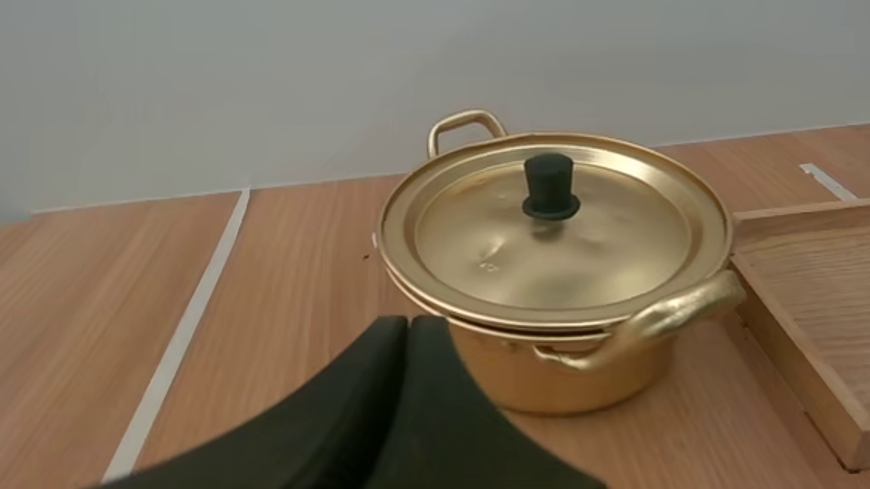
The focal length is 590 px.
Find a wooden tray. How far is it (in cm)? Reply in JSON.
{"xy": [842, 309], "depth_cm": 30.7}
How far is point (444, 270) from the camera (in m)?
0.266
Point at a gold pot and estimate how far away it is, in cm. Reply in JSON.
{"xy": [564, 250], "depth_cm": 26.1}
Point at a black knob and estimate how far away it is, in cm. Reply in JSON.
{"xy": [550, 200], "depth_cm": 27.7}
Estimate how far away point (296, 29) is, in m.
0.432
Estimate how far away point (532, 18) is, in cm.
44.4
